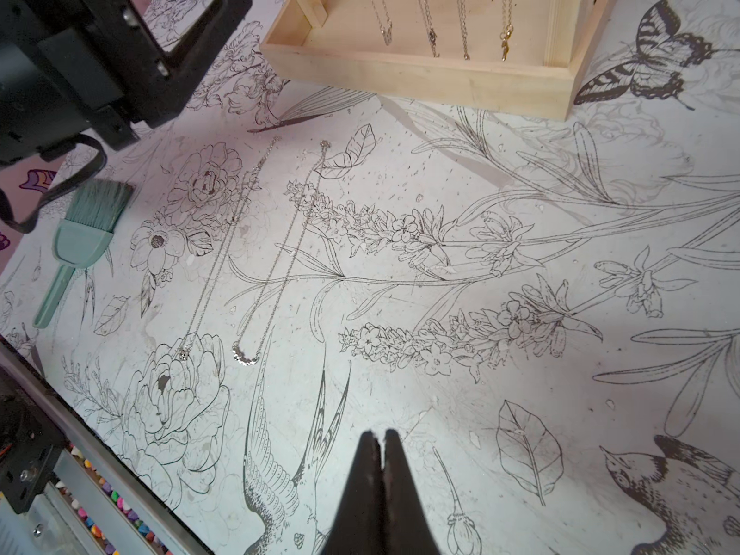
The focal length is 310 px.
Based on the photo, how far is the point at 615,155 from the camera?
202 mm

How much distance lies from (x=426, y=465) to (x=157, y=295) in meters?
0.313

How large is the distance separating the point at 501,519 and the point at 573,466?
49 millimetres

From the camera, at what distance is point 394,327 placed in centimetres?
22.9

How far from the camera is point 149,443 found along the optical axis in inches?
11.39

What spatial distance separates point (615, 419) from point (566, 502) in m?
0.049

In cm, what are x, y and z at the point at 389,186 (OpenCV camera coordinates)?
(1.7, -7.2, 26.3)

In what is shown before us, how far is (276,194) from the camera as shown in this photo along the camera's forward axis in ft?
1.022

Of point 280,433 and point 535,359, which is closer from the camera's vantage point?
point 535,359

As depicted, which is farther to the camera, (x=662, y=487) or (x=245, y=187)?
(x=245, y=187)

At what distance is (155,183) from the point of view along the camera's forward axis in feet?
1.311

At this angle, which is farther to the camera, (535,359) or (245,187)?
(245,187)

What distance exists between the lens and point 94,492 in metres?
0.297

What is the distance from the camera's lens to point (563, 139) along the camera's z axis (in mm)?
218

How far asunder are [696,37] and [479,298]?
8.58 inches

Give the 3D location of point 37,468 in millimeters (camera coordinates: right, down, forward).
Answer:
(-329, 177, 320)

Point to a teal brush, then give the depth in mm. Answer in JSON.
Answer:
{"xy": [81, 240], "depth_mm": 415}

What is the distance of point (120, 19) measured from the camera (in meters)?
0.147
